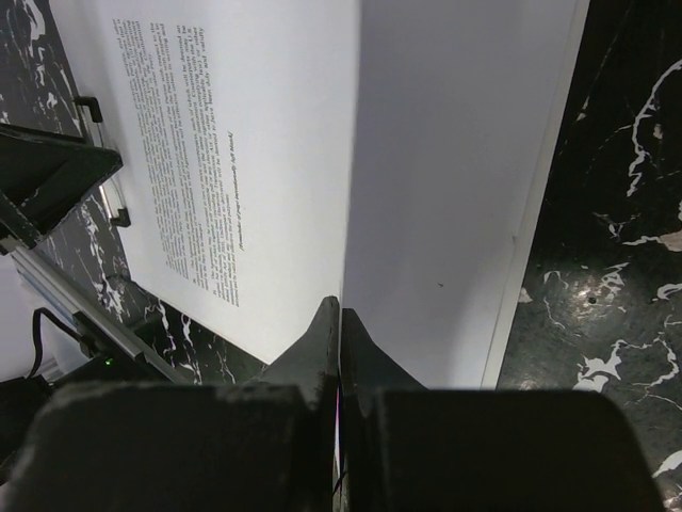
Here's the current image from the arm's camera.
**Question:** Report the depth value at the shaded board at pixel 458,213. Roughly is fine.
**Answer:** approx. 15 cm

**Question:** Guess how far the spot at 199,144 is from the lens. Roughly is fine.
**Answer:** approx. 22 cm

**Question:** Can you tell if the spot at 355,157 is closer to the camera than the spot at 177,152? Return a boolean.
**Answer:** true

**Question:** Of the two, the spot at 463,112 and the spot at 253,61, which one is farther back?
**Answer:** the spot at 253,61

